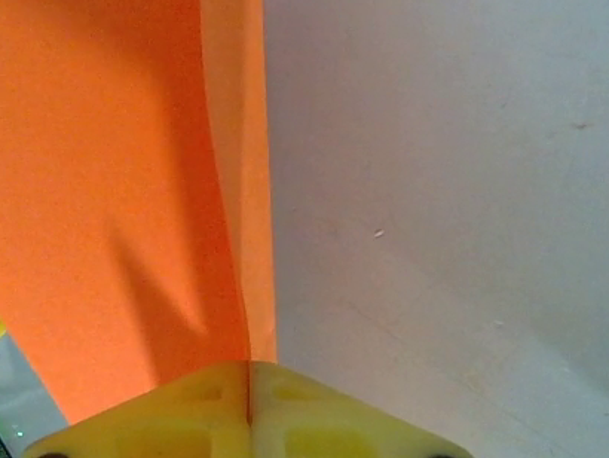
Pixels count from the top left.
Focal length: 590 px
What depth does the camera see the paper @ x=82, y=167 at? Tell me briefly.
The paper @ x=82, y=167 sits 0.105 m from the camera.
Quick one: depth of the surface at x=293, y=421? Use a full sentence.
The distance between the lens and the surface at x=293, y=421 is 0.074 m.
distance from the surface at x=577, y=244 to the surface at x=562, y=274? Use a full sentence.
The surface at x=562, y=274 lies at a distance from the surface at x=577, y=244 of about 0.006 m.
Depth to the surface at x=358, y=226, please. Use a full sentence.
The image puts the surface at x=358, y=226 at a depth of 0.120 m.
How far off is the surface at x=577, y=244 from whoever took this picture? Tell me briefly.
The depth at the surface at x=577, y=244 is 0.092 m.
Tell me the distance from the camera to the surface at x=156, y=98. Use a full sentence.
Along the camera's viewing axis, the surface at x=156, y=98 is 0.101 m out.
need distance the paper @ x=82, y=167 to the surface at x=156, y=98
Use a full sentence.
The surface at x=156, y=98 lies at a distance from the paper @ x=82, y=167 of about 0.020 m.
